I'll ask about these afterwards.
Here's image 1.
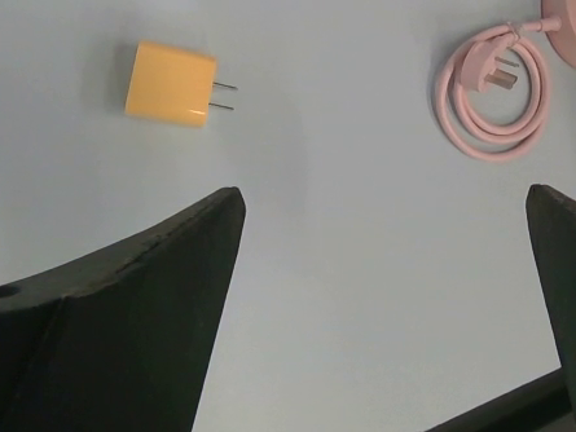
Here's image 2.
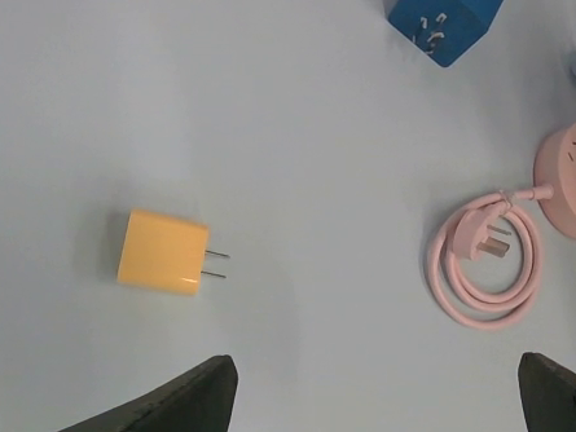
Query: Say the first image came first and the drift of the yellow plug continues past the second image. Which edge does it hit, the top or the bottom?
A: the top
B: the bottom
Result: B
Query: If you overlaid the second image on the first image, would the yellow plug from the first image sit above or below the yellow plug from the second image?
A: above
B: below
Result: A
